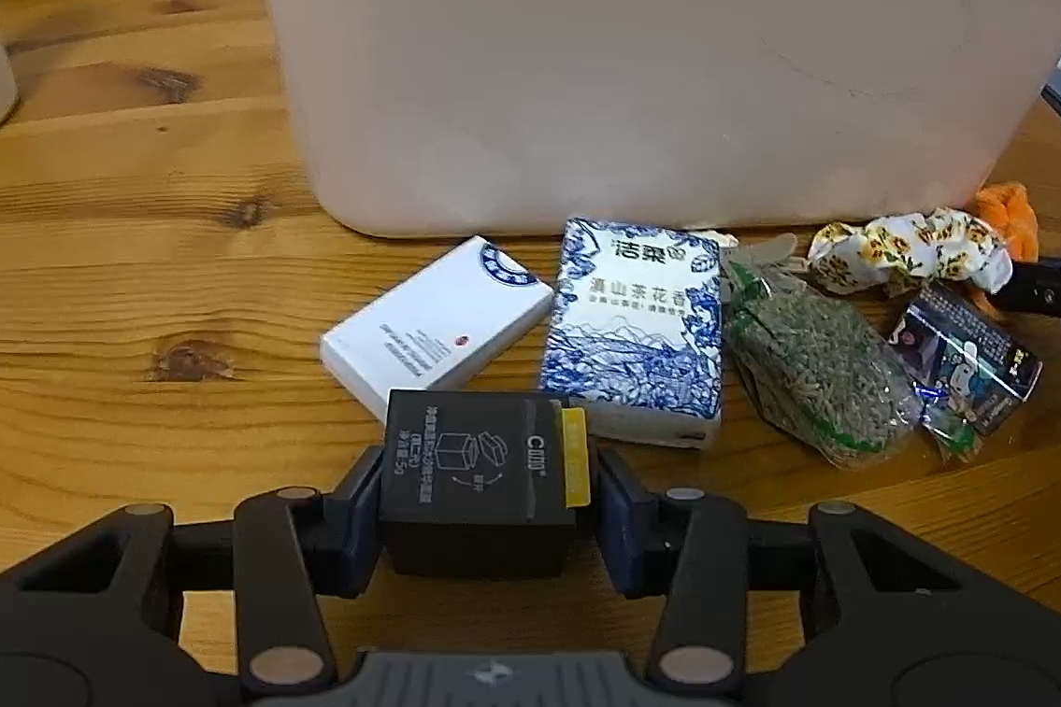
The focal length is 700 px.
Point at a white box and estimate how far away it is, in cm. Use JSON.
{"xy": [435, 323], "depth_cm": 18.6}
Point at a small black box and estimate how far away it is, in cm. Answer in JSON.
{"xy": [482, 480], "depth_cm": 13.0}
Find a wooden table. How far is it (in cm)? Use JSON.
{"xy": [24, 267], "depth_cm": 20.9}
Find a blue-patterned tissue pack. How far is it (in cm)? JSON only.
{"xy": [635, 332], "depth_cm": 17.8}
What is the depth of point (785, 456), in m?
0.179
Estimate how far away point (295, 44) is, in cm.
16.5
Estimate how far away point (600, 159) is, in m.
0.194
